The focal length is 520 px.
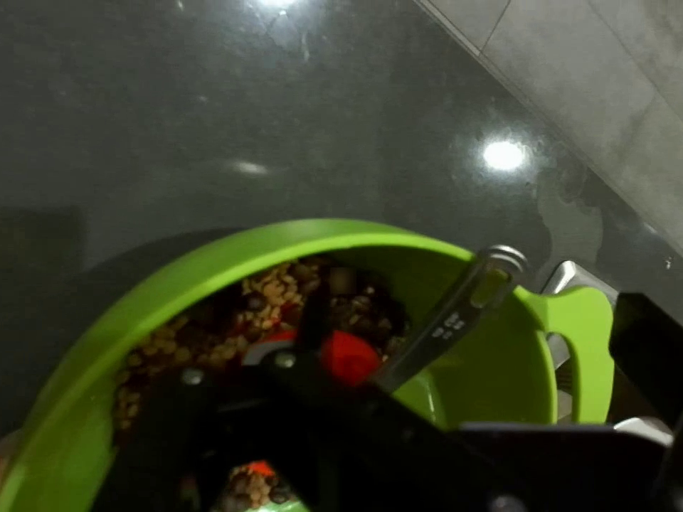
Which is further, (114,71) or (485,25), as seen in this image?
(485,25)

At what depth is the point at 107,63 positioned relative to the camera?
18.6 cm

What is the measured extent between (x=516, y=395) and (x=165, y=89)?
0.601ft

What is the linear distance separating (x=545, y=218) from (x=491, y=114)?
0.072m

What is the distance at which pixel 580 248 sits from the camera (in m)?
0.305

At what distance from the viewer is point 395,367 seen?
7.00 inches

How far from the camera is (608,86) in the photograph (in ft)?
4.539

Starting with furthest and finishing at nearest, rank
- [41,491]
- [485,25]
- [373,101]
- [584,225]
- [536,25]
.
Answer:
[536,25] → [485,25] → [584,225] → [373,101] → [41,491]

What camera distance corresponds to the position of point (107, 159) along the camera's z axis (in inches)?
7.63

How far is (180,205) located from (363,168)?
0.079 metres

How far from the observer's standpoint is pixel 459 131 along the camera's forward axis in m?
0.249

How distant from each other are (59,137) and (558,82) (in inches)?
53.82

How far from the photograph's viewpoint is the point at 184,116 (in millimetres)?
200

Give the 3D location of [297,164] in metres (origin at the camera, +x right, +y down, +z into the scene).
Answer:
(-0.018, -0.039, 0.222)

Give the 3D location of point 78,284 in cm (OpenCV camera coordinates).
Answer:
(-9.7, 1.1, 20.1)

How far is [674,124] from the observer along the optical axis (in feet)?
5.015

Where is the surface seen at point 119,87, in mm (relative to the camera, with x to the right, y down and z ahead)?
(-78, -59, 189)

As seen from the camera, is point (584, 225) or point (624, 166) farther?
point (624, 166)

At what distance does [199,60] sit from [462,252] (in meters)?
0.121

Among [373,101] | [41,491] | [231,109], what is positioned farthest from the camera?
[373,101]

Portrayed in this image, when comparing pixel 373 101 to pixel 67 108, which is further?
pixel 373 101

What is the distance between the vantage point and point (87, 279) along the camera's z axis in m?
0.202

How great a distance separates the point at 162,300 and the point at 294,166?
4.27 inches
